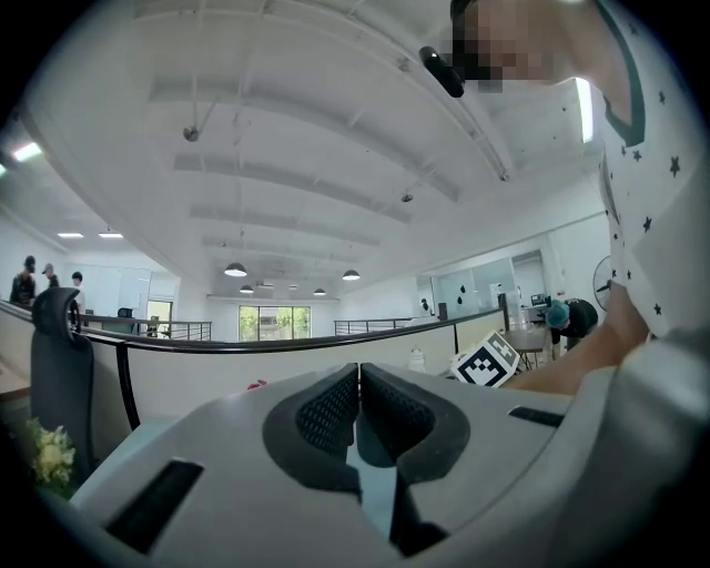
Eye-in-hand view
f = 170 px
Between point 364,256 and point 281,337, the object deeper in the scene is point 364,256.
The Euclidean distance from point 313,253 to point 225,330 measures 4.26 m.
Point 245,367 is at a depth of 0.47 m.
